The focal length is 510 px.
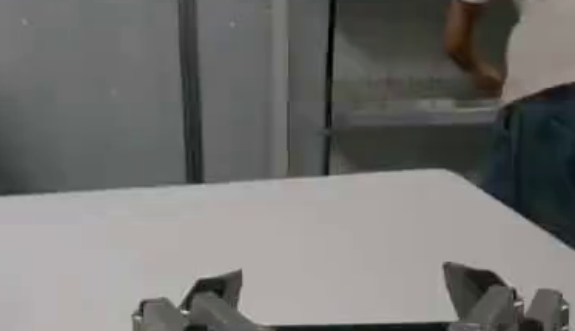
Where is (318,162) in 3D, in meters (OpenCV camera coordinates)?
(0.077, -0.007, 1.236)

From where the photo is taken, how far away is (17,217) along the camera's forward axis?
1.732 ft

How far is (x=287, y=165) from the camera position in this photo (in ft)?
5.844

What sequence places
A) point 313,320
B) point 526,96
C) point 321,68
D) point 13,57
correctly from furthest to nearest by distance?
1. point 13,57
2. point 321,68
3. point 526,96
4. point 313,320

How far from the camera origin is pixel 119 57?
1.760 meters

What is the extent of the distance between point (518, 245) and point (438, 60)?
1.394 meters

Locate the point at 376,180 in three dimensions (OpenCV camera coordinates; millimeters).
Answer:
(115, 20, 646)

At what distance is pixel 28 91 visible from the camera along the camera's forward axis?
173.8 cm

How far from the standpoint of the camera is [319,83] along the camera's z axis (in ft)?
3.954

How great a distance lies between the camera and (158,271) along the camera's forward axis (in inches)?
17.10

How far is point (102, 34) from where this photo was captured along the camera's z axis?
68.13 inches

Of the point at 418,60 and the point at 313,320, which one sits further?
the point at 418,60

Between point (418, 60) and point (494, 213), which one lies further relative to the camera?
point (418, 60)

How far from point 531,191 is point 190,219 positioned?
0.558 meters

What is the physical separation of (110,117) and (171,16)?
406 millimetres

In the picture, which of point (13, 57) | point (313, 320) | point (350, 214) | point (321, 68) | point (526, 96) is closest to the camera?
point (313, 320)

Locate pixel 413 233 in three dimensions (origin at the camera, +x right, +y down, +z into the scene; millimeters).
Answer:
(128, 68, 506)

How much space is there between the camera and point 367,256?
1.508 ft

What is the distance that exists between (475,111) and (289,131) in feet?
1.852

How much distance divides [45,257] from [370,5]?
143.9cm

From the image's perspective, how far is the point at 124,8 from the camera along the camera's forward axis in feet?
5.644

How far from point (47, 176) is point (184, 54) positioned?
0.631 metres

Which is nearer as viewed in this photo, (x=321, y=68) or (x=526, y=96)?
(x=526, y=96)
